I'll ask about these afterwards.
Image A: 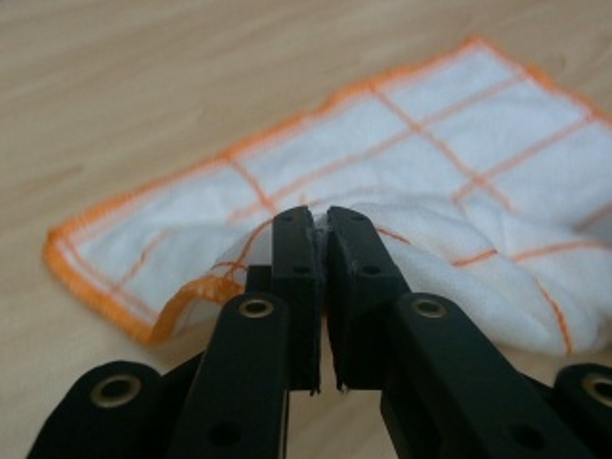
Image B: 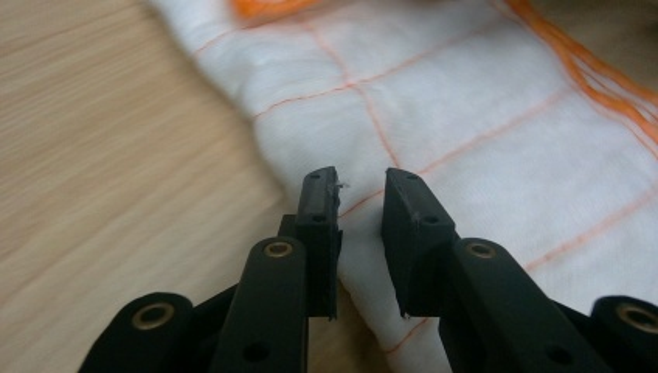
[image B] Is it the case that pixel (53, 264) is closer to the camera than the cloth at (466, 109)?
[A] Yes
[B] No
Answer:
A
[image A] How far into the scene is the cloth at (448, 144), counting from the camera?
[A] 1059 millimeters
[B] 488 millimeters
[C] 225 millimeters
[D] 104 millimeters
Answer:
C
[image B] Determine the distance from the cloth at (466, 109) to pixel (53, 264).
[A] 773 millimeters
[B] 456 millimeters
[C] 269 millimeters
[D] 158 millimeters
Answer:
D
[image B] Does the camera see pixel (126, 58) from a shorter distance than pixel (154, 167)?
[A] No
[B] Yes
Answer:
A
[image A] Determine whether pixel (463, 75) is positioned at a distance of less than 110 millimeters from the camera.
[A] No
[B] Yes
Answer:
A
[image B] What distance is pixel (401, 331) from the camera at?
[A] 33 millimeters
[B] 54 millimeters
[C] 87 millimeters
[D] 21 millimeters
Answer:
C
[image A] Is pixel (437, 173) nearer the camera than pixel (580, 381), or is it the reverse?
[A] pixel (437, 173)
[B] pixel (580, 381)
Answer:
B
